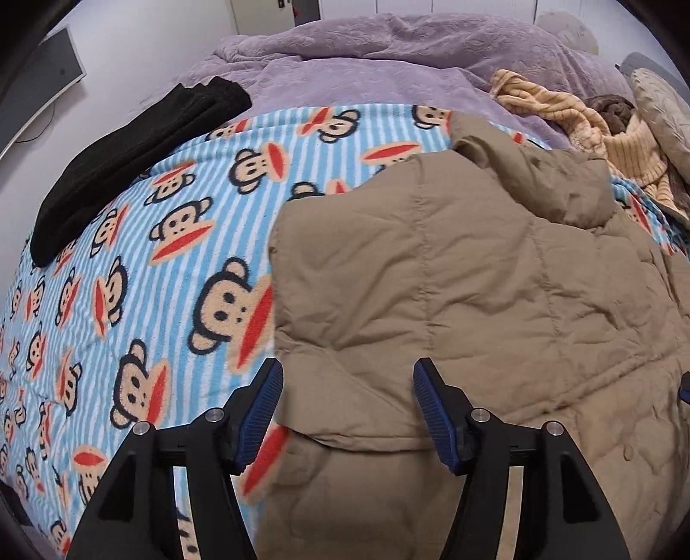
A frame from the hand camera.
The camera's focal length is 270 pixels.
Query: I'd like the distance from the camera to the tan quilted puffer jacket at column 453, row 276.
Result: 152 mm
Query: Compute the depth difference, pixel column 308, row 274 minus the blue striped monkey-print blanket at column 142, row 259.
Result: -47 mm
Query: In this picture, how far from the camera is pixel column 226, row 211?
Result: 232 mm
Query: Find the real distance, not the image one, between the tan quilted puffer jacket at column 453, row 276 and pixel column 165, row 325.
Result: 216 mm
